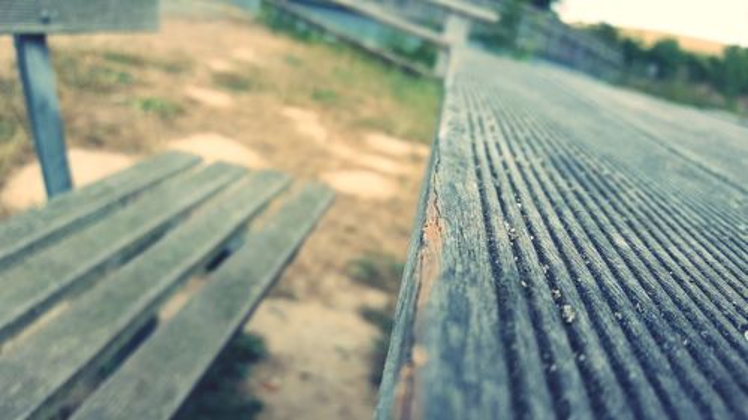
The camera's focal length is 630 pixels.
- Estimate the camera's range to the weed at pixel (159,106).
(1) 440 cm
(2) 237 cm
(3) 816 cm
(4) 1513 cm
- 2
